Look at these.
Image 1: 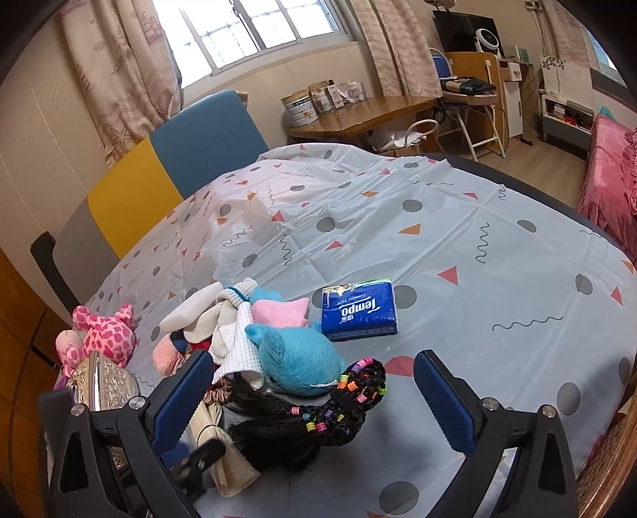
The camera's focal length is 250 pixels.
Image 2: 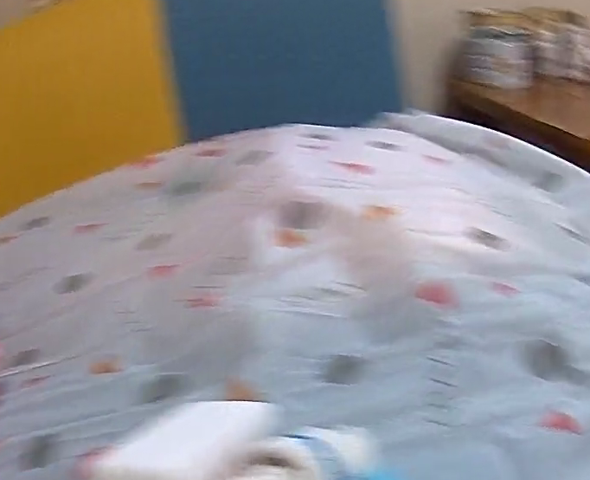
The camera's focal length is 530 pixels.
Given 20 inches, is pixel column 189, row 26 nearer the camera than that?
nope
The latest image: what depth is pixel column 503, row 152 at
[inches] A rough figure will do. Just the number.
26
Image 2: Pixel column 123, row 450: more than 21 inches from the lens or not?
nope
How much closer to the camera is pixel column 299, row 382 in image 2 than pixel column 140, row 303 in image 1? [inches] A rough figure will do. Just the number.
6
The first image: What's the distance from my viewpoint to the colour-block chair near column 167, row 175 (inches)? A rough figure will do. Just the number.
29
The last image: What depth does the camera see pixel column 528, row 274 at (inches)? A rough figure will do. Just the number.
16
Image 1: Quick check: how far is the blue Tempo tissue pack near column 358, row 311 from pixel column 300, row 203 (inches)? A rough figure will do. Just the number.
11
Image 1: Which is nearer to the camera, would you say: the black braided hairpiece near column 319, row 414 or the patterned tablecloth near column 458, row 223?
black braided hairpiece
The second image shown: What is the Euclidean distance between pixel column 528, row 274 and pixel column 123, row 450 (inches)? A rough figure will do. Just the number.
13
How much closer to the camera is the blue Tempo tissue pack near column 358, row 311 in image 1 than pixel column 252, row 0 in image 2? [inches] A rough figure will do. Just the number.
24
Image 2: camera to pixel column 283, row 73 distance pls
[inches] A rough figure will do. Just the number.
33
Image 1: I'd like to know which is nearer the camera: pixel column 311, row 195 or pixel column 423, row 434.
pixel column 423, row 434
